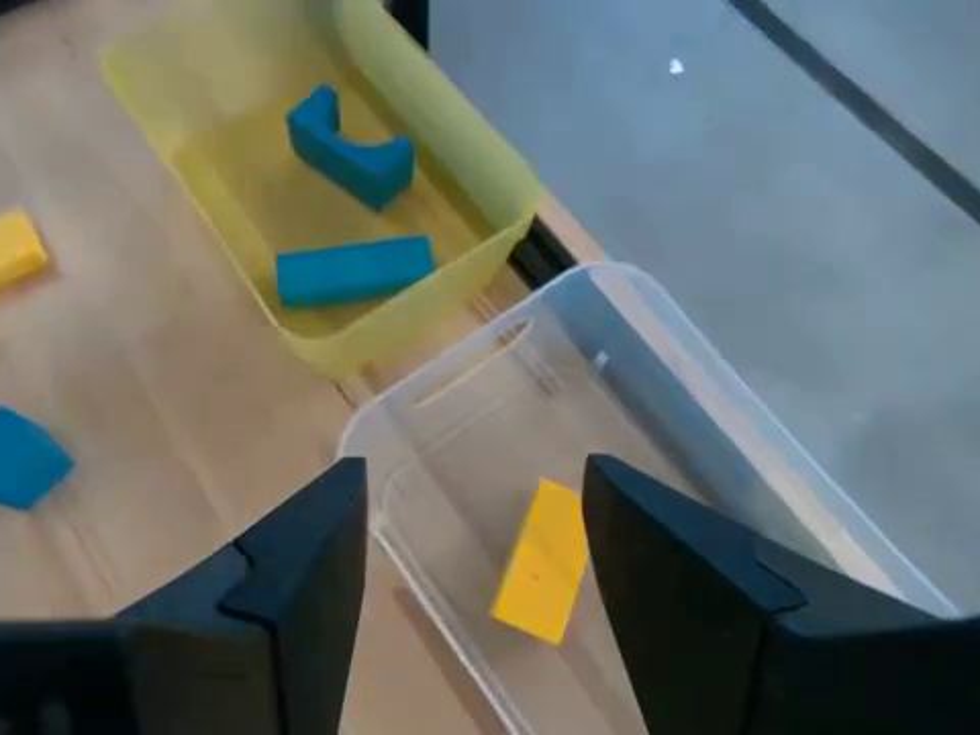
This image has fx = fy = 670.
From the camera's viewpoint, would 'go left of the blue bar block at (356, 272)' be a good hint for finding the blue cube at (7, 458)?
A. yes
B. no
A.
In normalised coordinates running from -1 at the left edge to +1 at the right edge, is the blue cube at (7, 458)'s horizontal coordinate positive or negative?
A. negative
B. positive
A.
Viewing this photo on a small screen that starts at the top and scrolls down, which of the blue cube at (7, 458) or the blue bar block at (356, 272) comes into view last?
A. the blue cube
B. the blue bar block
A.
